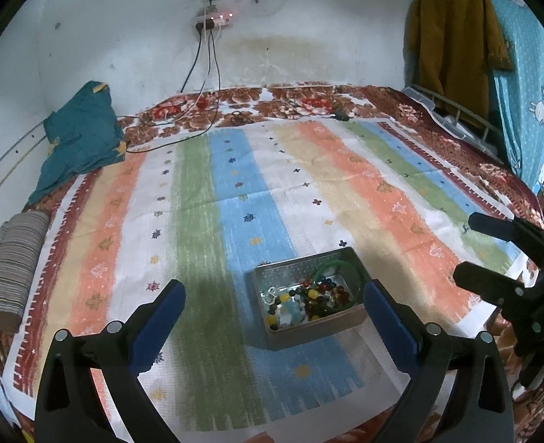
How far from the camera would you say the spot at (460, 198) is (centimeters)? A rough figure will do.
48 cm

What depth does the camera see the spot at (448, 137) at (centimeters)? A rough figure will do.
79 cm

Work out which of the spot at (381, 76) and the spot at (447, 162) is closer to the camera.
the spot at (447, 162)

What's the distance from my viewpoint to the spot at (286, 162) (centimeters)? A rough figure will do.
56 cm

